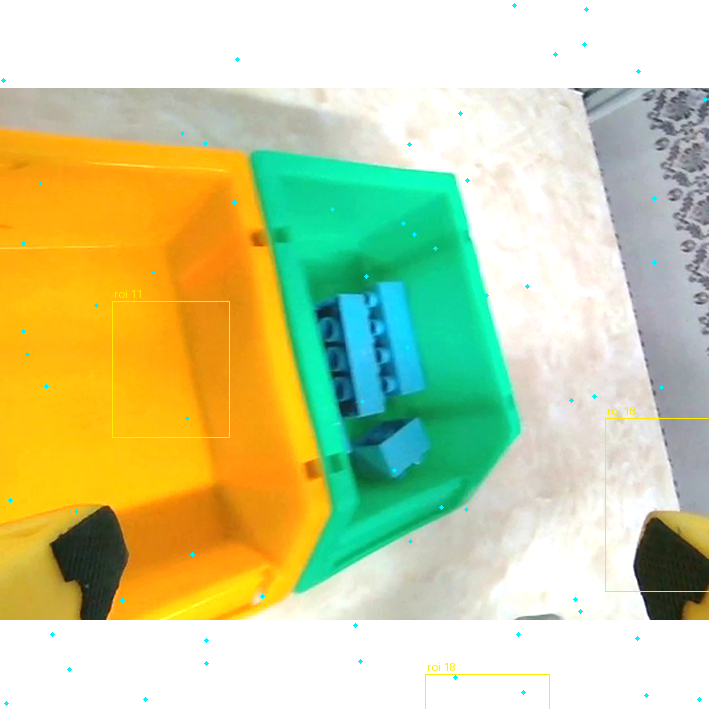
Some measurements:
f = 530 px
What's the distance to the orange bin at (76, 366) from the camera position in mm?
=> about 221 mm
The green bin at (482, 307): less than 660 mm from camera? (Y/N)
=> Y
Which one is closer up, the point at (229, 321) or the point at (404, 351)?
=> the point at (229, 321)
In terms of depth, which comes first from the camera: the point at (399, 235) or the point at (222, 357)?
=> the point at (222, 357)
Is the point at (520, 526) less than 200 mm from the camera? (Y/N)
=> N
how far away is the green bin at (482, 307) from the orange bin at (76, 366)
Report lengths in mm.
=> about 189 mm
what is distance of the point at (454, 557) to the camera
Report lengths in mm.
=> about 332 mm
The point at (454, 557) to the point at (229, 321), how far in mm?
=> about 216 mm
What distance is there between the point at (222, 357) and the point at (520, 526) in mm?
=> about 262 mm
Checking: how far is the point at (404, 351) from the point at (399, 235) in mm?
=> about 65 mm
